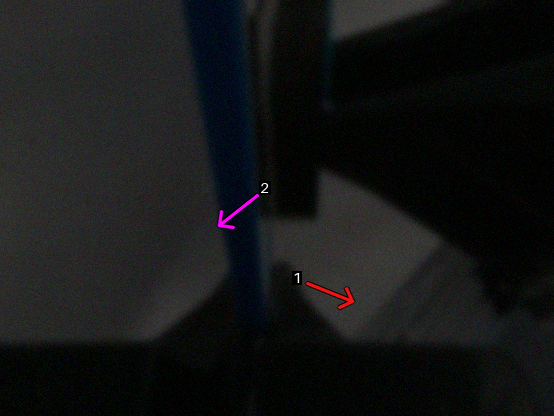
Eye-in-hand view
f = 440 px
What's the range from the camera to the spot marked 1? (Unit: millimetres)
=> 378
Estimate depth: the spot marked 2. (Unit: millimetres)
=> 320
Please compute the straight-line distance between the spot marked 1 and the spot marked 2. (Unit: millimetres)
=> 141
